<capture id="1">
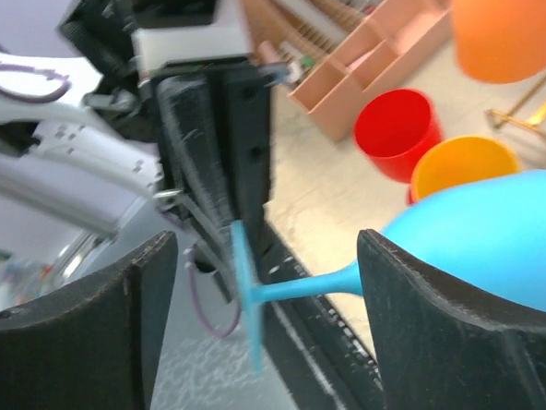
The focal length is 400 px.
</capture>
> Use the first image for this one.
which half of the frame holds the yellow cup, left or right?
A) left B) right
B
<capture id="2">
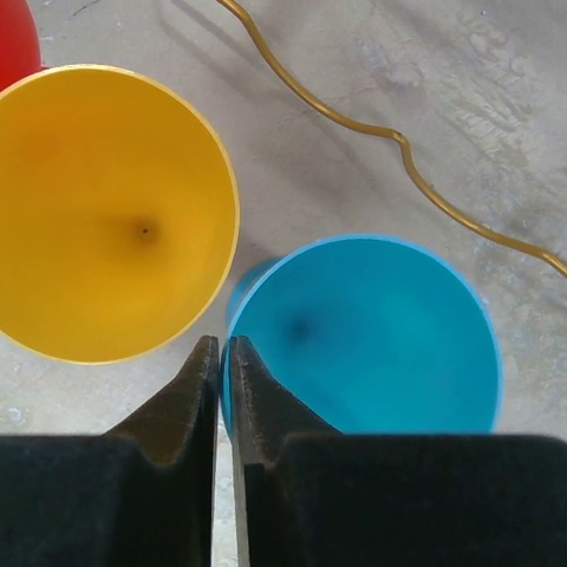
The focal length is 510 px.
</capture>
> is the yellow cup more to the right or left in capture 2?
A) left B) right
A
